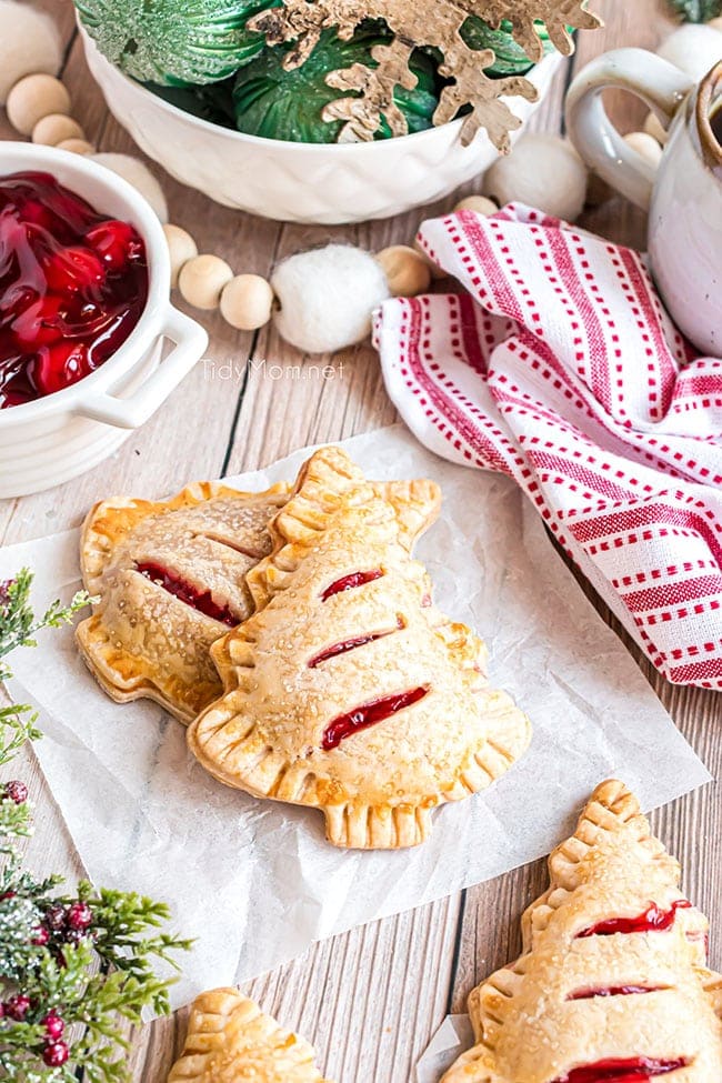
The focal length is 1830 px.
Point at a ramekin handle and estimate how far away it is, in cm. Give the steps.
Location: (154, 382)
Endpoints: (107, 423), (201, 327)
Size in the image = sqrt((201 - 107)^2 + (423 - 327)^2) = 134 px
Actual size: about 3.9 cm
Distance = focal length * actual size / size in the image = 1830 * 3.9 / 134 = 53.3 cm
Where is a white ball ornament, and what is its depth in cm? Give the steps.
Location: (328, 297)
Endpoints: (278, 330), (378, 263)
Size in the image = sqrt((378 - 278)^2 + (330 - 263)^2) = 120 px
Actual size: about 3.9 cm
Distance = focal length * actual size / size in the image = 1830 * 3.9 / 120 = 59.5 cm
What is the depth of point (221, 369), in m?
0.606
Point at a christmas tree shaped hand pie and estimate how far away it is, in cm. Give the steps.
Location: (354, 671)
Endpoints: (314, 454), (388, 844)
Size in the image = sqrt((388 - 314)^2 + (844 - 454)^2) = 397 px
Actual size: about 11.2 cm
Distance = focal length * actual size / size in the image = 1830 * 11.2 / 397 = 51.6 cm
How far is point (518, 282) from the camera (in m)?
0.588
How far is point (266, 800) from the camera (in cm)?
52.7
